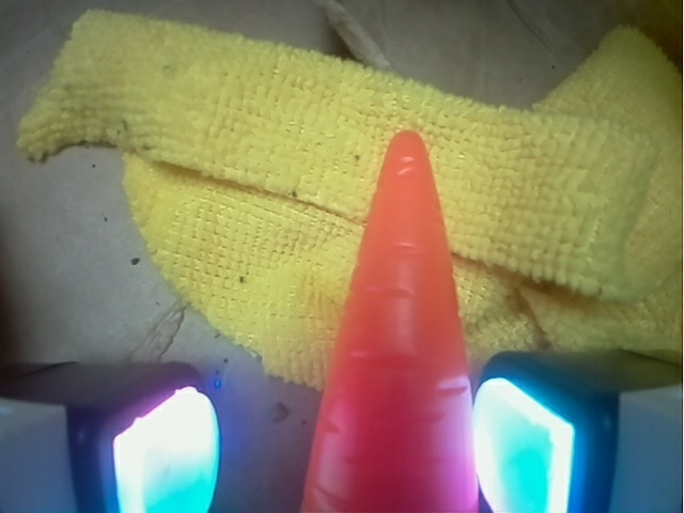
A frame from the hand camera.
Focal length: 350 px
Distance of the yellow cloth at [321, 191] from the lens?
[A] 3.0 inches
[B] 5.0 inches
A
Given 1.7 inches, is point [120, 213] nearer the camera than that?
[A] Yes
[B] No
B
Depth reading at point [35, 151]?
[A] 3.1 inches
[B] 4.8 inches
A
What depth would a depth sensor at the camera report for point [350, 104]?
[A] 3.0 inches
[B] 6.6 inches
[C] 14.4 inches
A
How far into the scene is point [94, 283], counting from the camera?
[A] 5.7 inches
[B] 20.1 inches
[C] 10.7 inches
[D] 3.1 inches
D
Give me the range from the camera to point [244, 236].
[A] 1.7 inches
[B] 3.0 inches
B
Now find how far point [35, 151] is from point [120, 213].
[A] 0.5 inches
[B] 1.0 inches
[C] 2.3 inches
B
